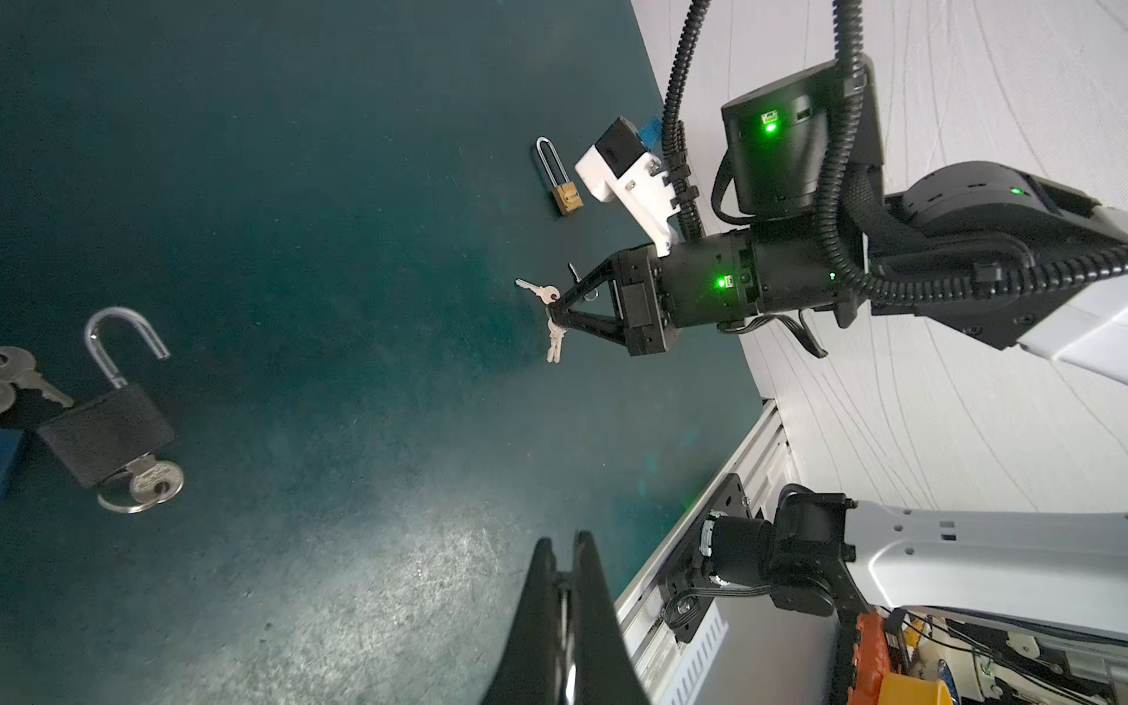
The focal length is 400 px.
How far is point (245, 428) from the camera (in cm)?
20.1
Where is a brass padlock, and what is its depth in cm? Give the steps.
Pixel: (566, 197)
Endpoints: (541, 136), (573, 212)
Size in the image = sqrt((573 - 541)**2 + (212 - 136)**2) = 82 px
Real size ~ 7.9 cm
Distance = focal length * real size / size in the image = 400 * 7.9 / 82 = 38.5 cm
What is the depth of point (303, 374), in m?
0.22
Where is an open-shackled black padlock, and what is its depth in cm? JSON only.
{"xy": [103, 439], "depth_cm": 16.1}
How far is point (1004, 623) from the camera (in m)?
0.26
